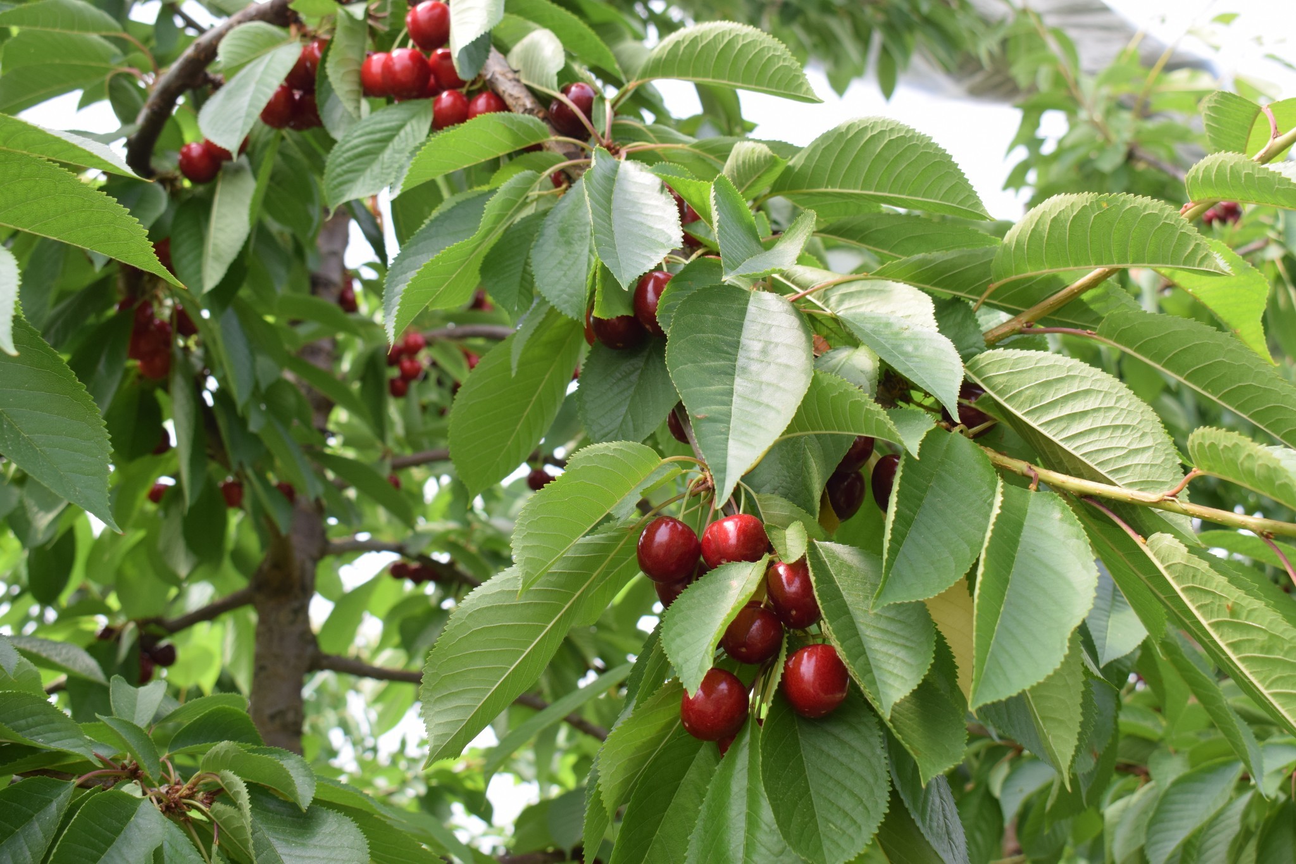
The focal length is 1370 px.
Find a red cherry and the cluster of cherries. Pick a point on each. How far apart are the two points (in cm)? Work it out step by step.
Red cherry: at (714, 706), depth ≈ 45.6 cm
Cluster of cherries: at (749, 625), depth ≈ 46.0 cm
Offset in the image plane ≈ 2.9 cm
Depth offset = 46.0 - 45.6 = 0.4 cm
Straight-line distance = √(offset in the image plane² + depth offset²) = √(2.9² + 0.4²) = 2.9 cm
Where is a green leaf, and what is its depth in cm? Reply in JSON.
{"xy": [515, 636], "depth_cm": 49.3}
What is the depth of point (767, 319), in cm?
46.9
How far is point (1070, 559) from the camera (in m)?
0.41
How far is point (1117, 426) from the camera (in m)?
0.45
